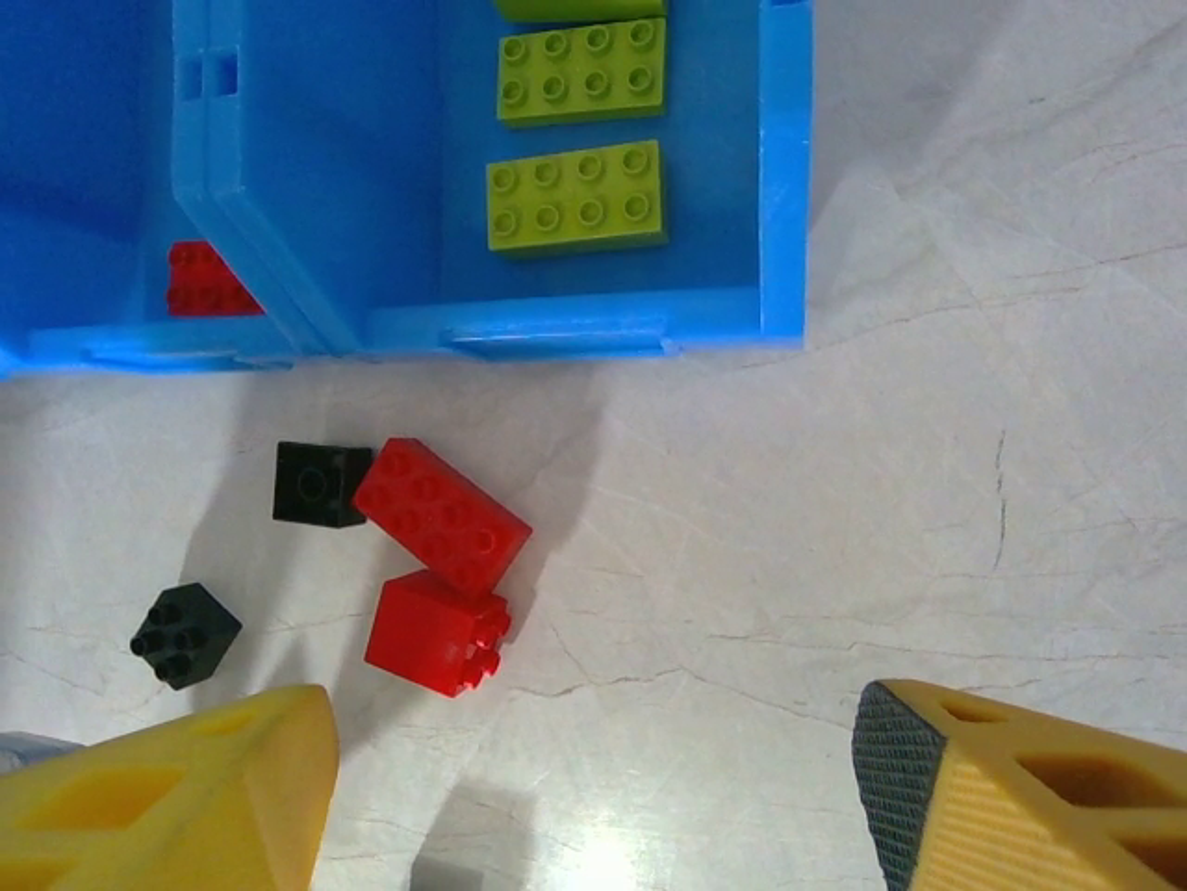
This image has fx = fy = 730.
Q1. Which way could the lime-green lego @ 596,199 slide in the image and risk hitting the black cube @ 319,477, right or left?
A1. left

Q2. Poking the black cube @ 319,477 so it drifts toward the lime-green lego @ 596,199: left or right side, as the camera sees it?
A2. left

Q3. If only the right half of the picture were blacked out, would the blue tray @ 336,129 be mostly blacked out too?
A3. no

